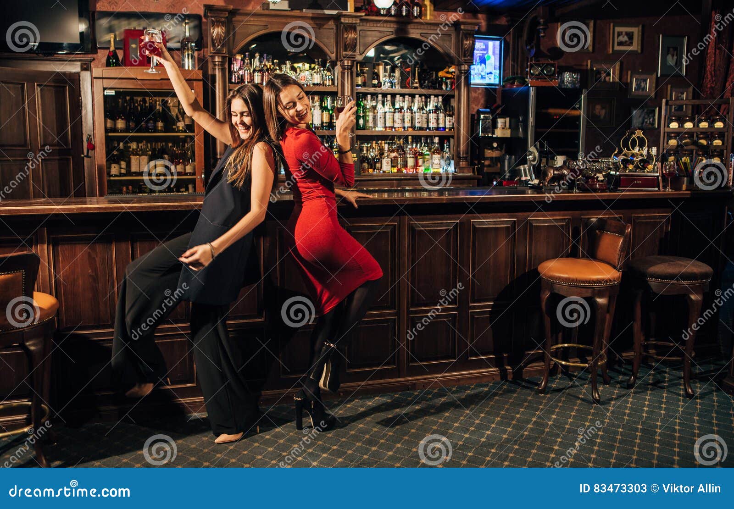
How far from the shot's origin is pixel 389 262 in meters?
3.56

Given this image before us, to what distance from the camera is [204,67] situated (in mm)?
6168

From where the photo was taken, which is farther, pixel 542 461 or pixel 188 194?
pixel 188 194

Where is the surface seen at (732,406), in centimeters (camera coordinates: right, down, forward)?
(201, 84, 344)

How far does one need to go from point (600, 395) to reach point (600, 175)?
55.2 inches

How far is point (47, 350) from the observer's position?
272 centimetres

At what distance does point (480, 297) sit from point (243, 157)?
5.77 ft

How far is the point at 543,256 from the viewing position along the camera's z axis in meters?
3.87

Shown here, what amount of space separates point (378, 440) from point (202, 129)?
382 cm

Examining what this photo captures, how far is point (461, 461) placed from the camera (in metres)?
2.80

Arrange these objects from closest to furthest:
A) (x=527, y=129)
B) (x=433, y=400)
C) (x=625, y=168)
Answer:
1. (x=433, y=400)
2. (x=625, y=168)
3. (x=527, y=129)

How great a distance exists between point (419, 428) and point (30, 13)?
5.37 m

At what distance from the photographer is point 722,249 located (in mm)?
4262

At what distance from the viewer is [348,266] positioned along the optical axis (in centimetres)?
298

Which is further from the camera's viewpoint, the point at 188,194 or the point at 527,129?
the point at 527,129

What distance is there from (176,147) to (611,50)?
5.35 metres

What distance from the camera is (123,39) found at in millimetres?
6062

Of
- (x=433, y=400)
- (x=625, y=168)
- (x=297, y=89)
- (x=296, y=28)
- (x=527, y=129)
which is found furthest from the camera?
(x=527, y=129)

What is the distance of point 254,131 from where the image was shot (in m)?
2.78

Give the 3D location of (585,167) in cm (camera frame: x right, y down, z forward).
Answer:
(142, -57, 406)

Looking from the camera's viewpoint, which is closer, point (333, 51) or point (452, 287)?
point (452, 287)

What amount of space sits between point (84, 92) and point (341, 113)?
4141 mm

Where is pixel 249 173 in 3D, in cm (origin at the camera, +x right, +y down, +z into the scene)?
(-52, -36, 277)
